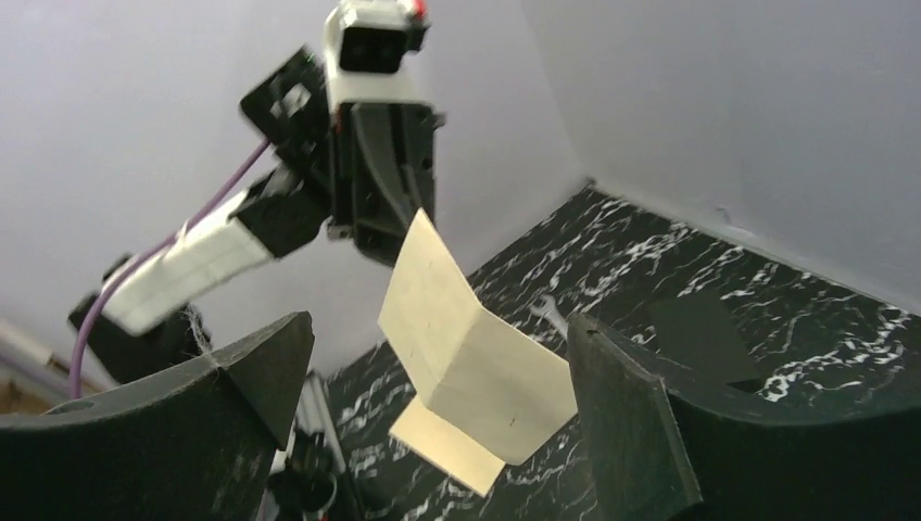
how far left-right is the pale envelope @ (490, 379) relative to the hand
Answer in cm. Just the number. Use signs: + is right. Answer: 2.4
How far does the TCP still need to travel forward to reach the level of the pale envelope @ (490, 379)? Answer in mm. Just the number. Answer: 32
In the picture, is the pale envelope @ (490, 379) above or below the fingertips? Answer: below
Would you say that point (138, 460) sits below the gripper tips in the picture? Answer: yes
